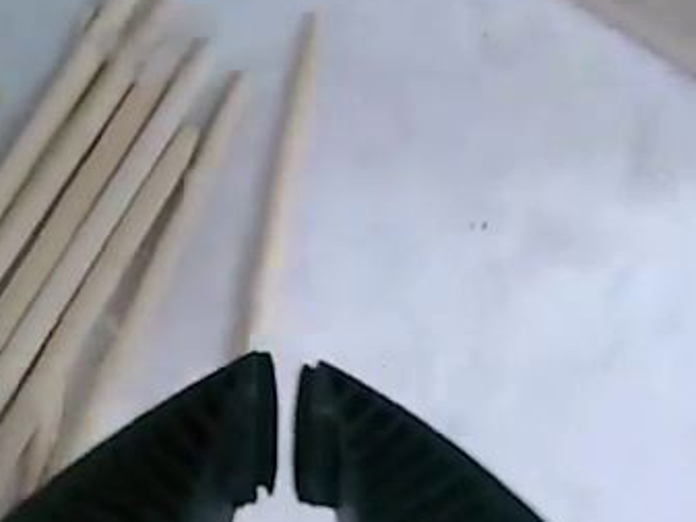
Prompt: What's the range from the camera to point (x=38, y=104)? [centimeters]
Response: about 19.3 cm

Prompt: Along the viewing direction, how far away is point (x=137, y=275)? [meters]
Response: about 0.191 m

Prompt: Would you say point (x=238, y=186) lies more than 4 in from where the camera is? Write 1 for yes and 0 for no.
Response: 1

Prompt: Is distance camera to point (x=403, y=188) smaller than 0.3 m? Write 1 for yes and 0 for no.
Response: 1

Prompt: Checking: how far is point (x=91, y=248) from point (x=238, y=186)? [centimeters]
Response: about 3.3 cm

